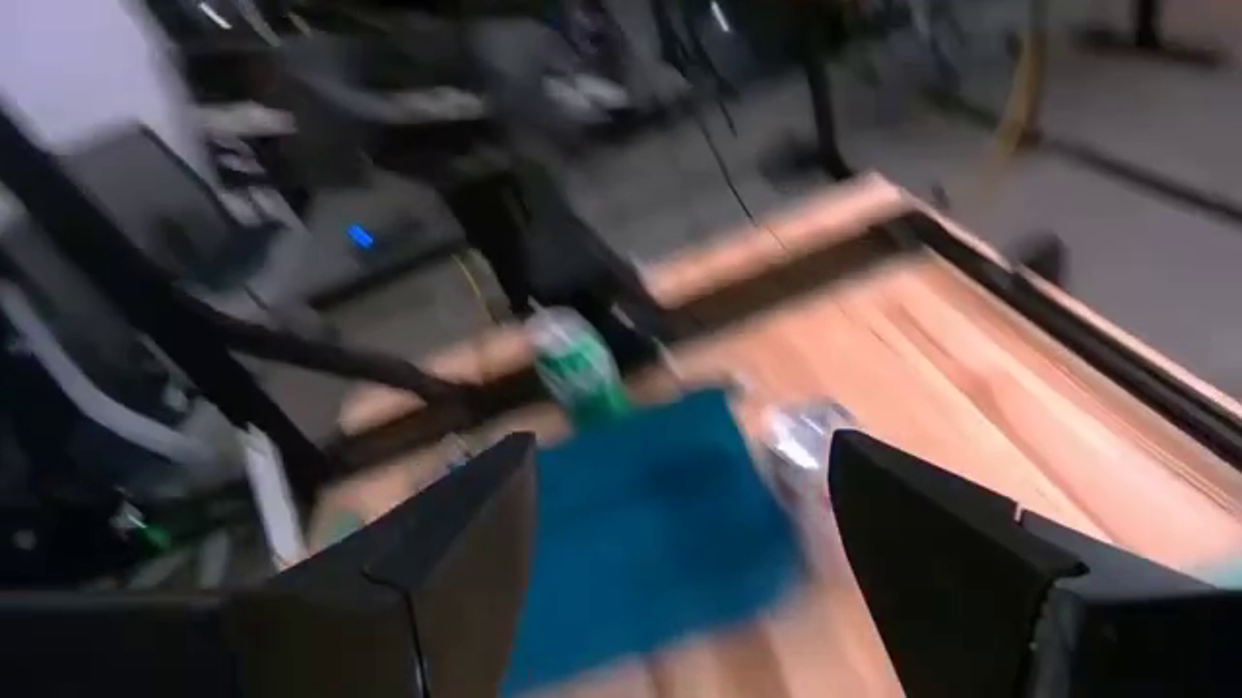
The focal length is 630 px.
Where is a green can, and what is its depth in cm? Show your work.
Location: (575, 365)
Endpoints: (542, 382), (608, 349)
Apparent size = √((608 - 542)² + (382 - 349)²) = 74 px
Real size ≈ 6.7 cm
Depth = focal length · real size / apparent size = 630 · 6.7 / 74 = 57.0 cm
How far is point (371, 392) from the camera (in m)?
0.822
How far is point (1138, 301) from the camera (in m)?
1.638
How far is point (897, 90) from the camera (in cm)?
319.3
